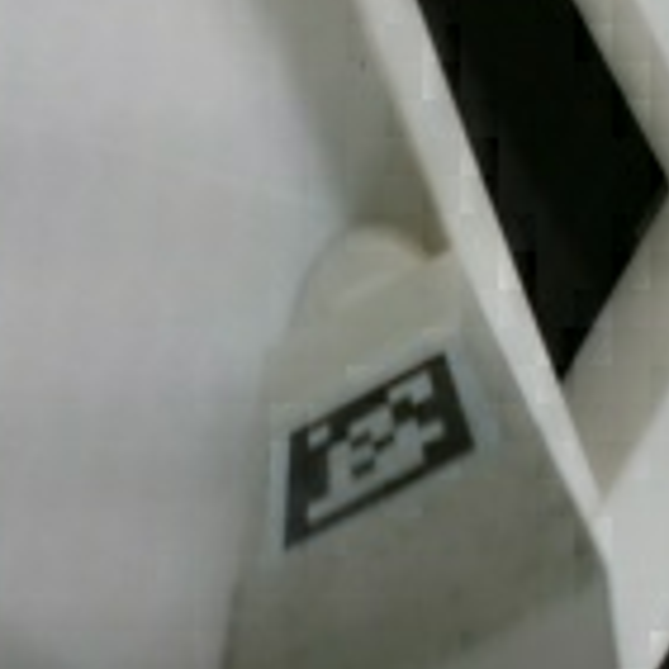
Query: Which is closer to where the photo was taken from, the spot at pixel (x=7, y=343) or the spot at pixel (x=652, y=491)?
Result: The spot at pixel (x=652, y=491)
Query: How far back from the lens is the tabletop at pixel (x=68, y=253)?
Result: 0.136 meters
Query: distance camera the spot at pixel (x=83, y=562)
Result: 0.144 meters
Query: depth from camera for the spot at pixel (x=614, y=453)
Result: 0.119 meters
Query: does the spot at pixel (x=467, y=11) sit further than 0.07 meters away from the lens
Write 1 for yes and 0 for no.
Result: 1
Query: Distance from camera to the spot at pixel (x=220, y=59): does it exceed 0.25 meters? Write 1 for yes and 0 for no.
Result: 0
Query: Given 0.092 meters, is the spot at pixel (x=652, y=339) nearer the camera than that? Write 1 for yes and 0 for no.
Result: 0
